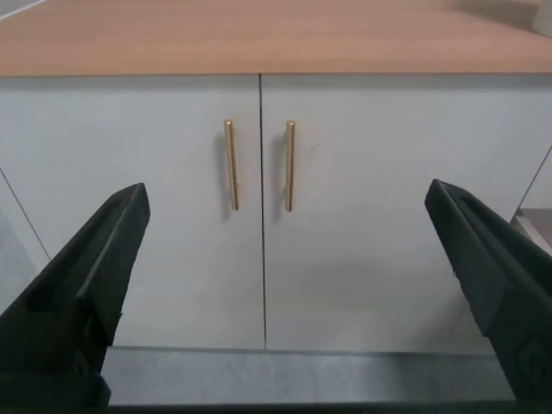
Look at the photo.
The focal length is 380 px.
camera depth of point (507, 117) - 510 mm
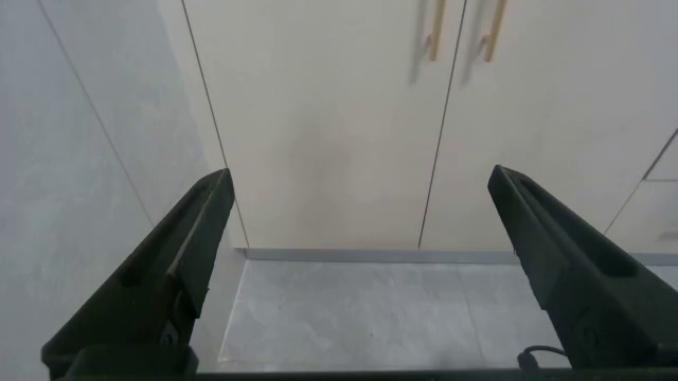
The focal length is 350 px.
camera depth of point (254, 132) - 631 mm
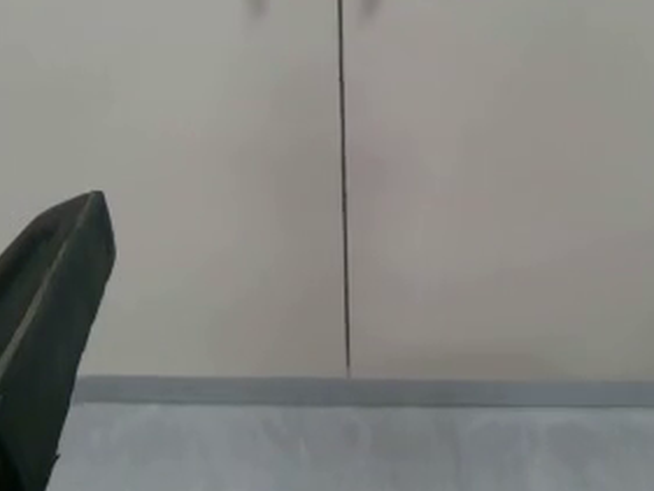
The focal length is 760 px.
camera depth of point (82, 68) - 602 mm
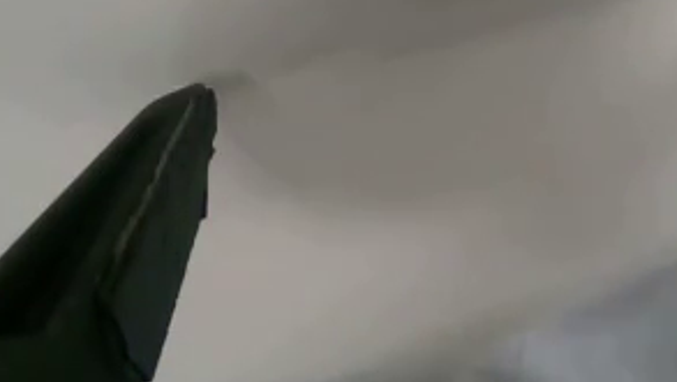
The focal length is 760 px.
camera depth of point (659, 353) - 668 mm
